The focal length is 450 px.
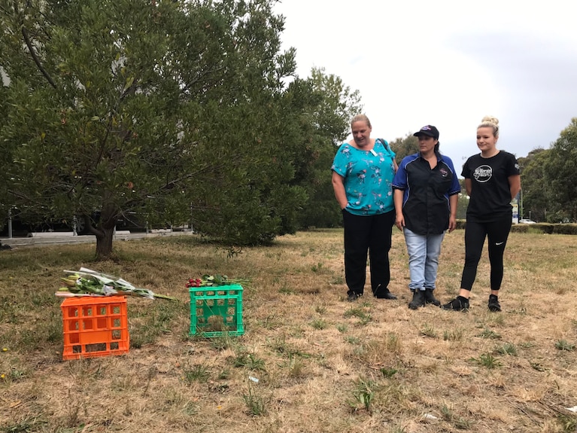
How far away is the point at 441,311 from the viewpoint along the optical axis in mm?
4136

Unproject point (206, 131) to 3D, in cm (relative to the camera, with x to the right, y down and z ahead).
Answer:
(-101, -104, 550)

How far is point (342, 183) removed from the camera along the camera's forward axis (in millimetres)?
4666

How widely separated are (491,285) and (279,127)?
11.1ft

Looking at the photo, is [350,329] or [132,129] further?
[132,129]

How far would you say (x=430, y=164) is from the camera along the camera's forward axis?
441 centimetres

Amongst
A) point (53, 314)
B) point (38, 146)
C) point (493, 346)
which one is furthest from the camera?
point (38, 146)

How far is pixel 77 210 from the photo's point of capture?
5653mm

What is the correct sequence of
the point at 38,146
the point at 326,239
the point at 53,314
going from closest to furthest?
1. the point at 53,314
2. the point at 38,146
3. the point at 326,239

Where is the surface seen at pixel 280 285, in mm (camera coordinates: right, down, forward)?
(-104, 854, 5612)

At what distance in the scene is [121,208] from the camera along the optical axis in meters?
6.25

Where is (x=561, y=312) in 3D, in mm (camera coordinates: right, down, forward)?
(2497, 874, 4154)

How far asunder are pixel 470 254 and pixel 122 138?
3.81m

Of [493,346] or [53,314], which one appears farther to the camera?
[53,314]

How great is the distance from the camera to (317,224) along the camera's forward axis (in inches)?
1182

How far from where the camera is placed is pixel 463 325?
3.64 metres

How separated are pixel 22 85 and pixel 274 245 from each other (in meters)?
9.63

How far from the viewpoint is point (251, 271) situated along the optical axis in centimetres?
694

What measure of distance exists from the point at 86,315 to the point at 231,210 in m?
3.57

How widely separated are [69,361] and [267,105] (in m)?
4.49

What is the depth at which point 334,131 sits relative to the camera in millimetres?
30240

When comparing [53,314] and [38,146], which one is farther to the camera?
[38,146]

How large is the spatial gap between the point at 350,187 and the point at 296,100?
3721 millimetres
